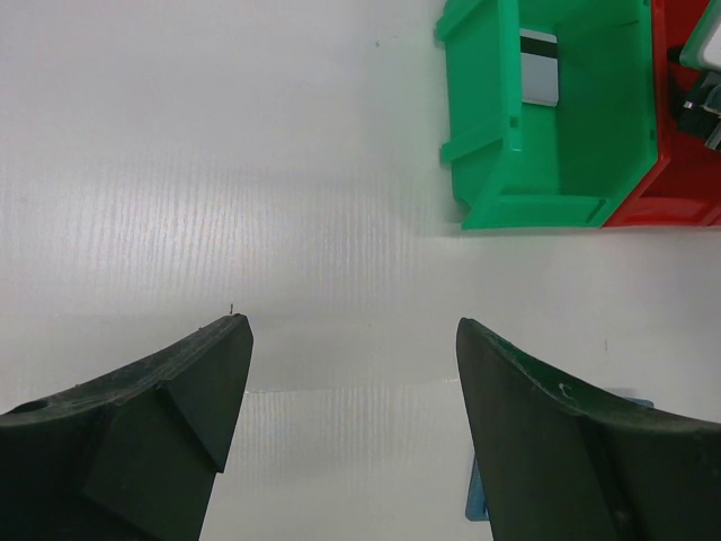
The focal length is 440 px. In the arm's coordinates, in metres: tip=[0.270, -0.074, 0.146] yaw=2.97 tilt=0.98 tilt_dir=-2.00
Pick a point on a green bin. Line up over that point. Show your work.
Green bin: pixel (534, 166)
Spot straight below the gripper: (284, 308)
Offset right in the image ≈ 0.191 m
Offset up in the image ≈ 0.109 m
Image right, in the arm's axes = (cos(yaw), sin(yaw)) = (cos(2.97), sin(2.97)) = (-0.985, 0.171)
Image up, in the arm's axes = (-sin(yaw), cos(yaw)) = (-0.171, -0.985)
Move = offset right × image right + offset up × image up = 0.191 × (-0.985, 0.171) + 0.109 × (-0.171, -0.985) = (-0.207, -0.075) m
Target = tip + move = (0.270, -0.074) + (-0.207, -0.075) = (0.063, -0.149) m
Length of the move = √((-0.207)² + (-0.075)²) = 0.220 m
Lined up before the move (within 0.02 m)? 0.220 ≥ 0.02, so no
